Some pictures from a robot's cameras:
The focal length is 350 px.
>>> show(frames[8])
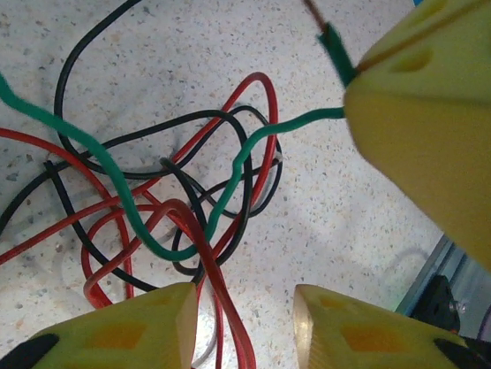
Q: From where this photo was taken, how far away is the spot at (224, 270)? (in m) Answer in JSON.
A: {"answer_m": 0.200}
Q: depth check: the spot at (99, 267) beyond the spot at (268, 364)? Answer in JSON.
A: {"answer": false}
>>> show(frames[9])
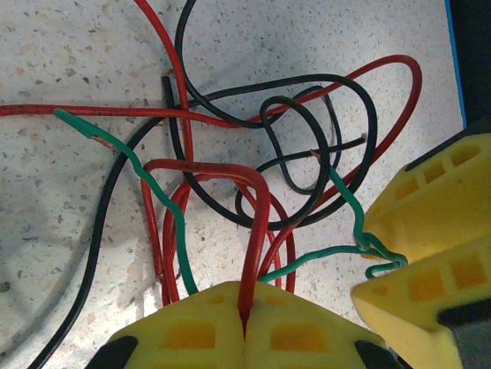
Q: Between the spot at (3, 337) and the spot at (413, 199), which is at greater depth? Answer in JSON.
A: {"answer": "spot at (413, 199)"}
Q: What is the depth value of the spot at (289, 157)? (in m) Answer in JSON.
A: {"answer_m": 0.196}
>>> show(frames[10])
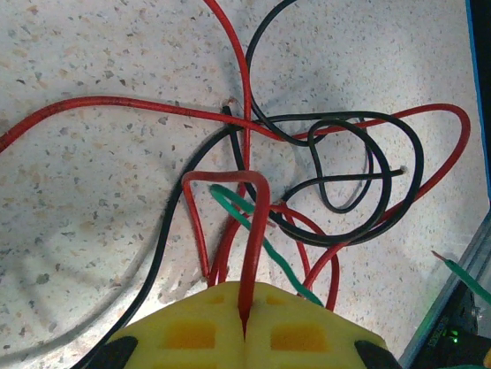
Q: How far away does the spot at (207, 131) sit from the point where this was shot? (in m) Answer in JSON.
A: {"answer_m": 0.153}
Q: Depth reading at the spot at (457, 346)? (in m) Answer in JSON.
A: {"answer_m": 0.319}
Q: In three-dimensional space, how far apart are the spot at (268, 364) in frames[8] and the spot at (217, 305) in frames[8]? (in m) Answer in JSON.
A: {"answer_m": 0.057}
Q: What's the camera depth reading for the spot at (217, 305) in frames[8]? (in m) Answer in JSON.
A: {"answer_m": 0.192}
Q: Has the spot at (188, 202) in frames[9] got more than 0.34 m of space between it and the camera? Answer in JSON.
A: {"answer": false}
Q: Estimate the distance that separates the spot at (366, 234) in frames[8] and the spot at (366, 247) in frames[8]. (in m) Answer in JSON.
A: {"answer_m": 0.011}
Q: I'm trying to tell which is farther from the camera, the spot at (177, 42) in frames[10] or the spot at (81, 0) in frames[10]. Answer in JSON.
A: {"answer": "spot at (177, 42) in frames[10]"}
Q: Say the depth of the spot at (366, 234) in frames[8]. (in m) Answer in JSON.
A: {"answer_m": 0.301}
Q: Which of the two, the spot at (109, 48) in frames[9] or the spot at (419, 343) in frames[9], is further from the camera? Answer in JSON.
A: {"answer": "spot at (109, 48) in frames[9]"}
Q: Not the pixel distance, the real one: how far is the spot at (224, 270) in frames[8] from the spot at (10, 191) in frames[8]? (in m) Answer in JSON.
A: {"answer_m": 0.115}
